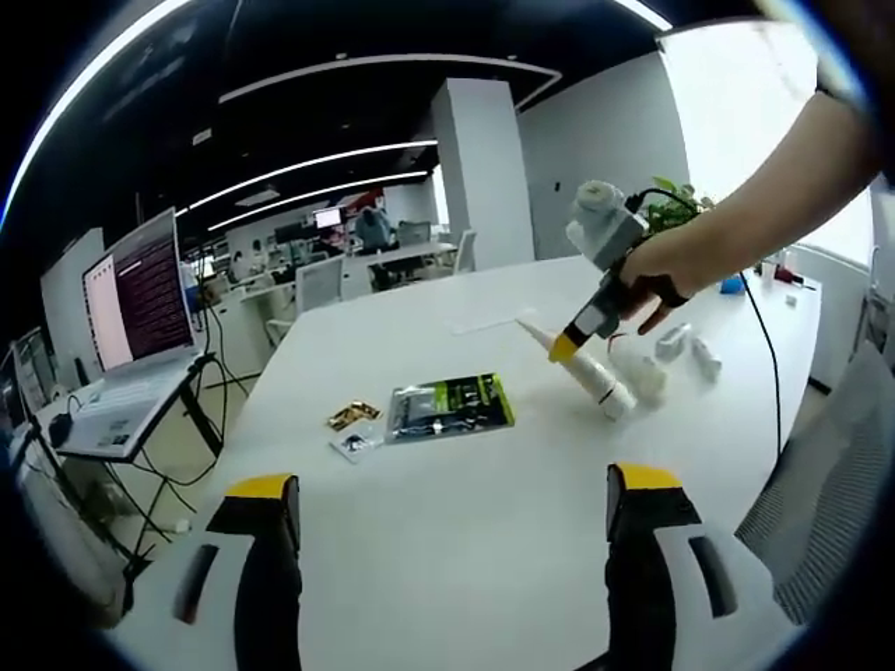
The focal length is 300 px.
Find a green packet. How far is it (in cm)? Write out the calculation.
Position in the image: (455, 406)
Opposite edges: (388, 416), (506, 399)
Size in pixels = √((506 − 388)² + (416 − 399)²) = 119 px
True size ≈ 15.9 cm
Distance = focal length × true size ÷ size in pixels = 300 × 15.9 ÷ 119 = 40.1 cm
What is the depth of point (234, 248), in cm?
466.6
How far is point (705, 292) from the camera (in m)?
0.638
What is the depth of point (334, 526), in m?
0.225
